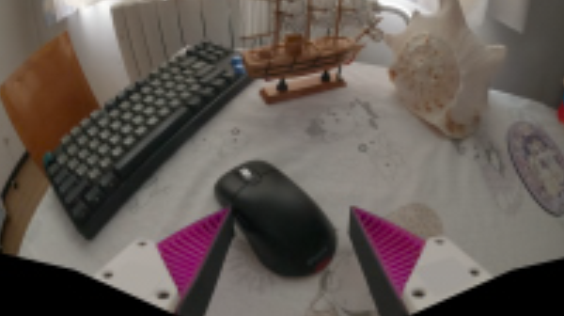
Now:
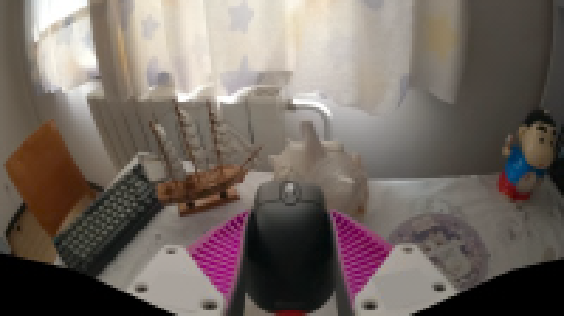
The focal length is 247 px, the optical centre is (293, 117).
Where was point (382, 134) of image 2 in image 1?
hidden
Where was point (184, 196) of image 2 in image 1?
[289, 64]
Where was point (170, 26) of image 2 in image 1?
out of view
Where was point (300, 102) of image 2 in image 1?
[385, 3]
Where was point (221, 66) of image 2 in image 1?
out of view
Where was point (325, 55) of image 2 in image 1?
out of view
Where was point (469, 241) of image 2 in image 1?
[558, 153]
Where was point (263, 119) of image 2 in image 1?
hidden
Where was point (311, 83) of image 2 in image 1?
out of view
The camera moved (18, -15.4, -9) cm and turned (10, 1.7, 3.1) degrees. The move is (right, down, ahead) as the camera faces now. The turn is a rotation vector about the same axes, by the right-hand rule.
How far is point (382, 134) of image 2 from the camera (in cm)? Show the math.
Same point in image 1: hidden, so can't triangulate
Depth ≈ 71.0 cm
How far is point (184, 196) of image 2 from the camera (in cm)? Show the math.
Same point in image 1: (289, 64)
Lens distortion: too large to triangulate
Depth ≈ 40.2 cm
